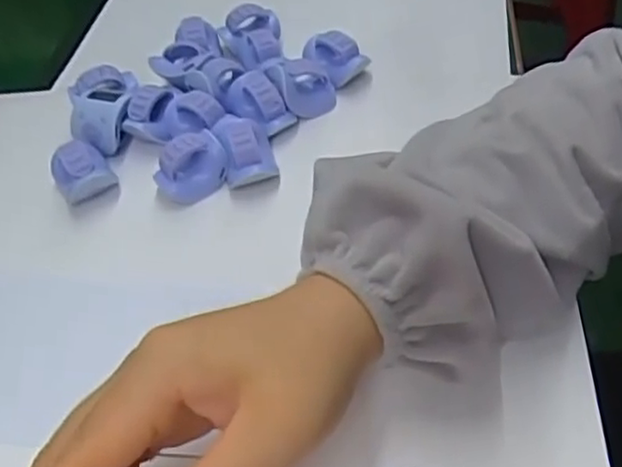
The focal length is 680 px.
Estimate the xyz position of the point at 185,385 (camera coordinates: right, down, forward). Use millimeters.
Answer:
(-39, 47, 219)

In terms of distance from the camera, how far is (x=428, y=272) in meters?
0.25

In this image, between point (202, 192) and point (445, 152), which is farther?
point (202, 192)

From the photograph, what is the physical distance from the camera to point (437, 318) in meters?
0.25

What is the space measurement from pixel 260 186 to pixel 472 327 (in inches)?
6.87

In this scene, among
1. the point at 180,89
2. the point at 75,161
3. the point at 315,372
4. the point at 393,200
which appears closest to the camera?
the point at 315,372

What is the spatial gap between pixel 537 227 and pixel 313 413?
12.4cm

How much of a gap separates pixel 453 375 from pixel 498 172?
0.285 ft

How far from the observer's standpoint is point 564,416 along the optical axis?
293 millimetres

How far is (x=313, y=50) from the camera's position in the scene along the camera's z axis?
0.43 metres

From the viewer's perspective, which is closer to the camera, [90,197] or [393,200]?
[393,200]

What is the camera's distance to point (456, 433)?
29.0 cm

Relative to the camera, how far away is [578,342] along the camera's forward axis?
0.30 m

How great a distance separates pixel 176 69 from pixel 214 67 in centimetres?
2.9

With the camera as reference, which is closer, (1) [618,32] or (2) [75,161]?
(1) [618,32]

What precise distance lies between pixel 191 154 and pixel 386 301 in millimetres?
173

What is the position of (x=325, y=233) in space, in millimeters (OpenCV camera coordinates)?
(6, 0, 271)

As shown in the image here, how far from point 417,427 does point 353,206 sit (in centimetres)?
10.1

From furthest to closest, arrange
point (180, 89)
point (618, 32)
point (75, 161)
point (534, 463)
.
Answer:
1. point (180, 89)
2. point (75, 161)
3. point (618, 32)
4. point (534, 463)

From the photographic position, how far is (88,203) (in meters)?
0.40

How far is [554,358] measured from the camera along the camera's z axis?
30.0 cm

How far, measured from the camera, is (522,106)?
0.994ft

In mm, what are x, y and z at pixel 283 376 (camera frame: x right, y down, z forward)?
(-9, 46, 223)
